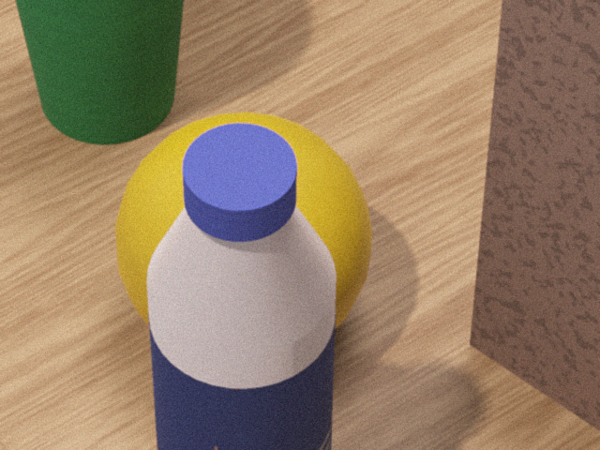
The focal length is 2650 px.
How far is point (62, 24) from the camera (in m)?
0.852
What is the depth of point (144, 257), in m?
0.805
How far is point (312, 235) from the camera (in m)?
0.721
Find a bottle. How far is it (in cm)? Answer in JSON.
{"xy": [242, 305], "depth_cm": 70.7}
